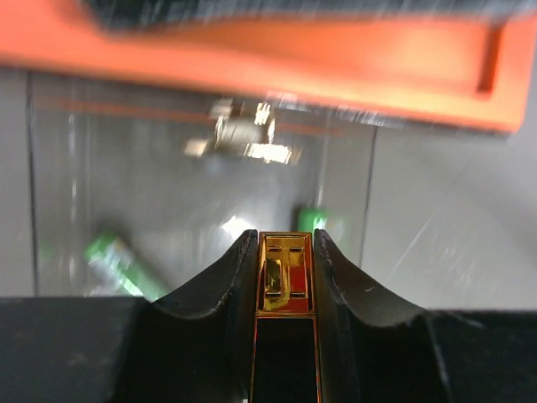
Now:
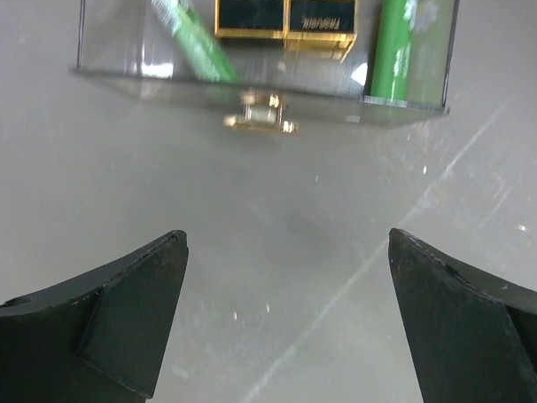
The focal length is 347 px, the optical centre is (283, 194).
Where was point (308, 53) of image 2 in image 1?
hidden
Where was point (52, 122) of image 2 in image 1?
out of view
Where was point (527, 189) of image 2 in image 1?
hidden
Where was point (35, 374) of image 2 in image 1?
on the gripper
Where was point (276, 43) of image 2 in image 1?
hidden
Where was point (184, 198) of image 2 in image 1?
out of view
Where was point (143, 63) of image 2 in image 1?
hidden
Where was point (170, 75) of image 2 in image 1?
hidden
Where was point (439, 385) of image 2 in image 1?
on the gripper
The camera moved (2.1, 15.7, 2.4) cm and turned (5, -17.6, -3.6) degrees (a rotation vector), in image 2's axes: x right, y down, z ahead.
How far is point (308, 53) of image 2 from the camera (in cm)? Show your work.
Same point in image 1: hidden, so can't triangulate
Depth by eye ≈ 20.7 cm
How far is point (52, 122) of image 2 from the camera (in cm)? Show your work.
Same point in image 1: out of view, so can't triangulate
Depth by eye ≈ 21.1 cm
